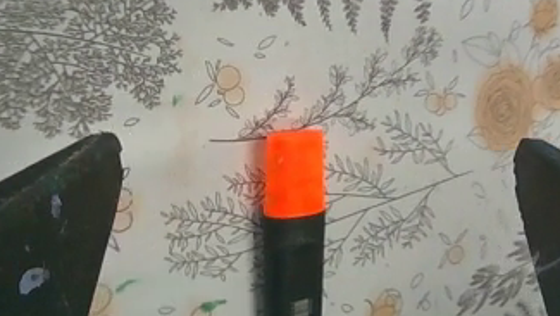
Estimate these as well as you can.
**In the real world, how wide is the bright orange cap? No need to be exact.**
1 inch

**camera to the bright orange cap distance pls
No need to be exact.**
10 inches

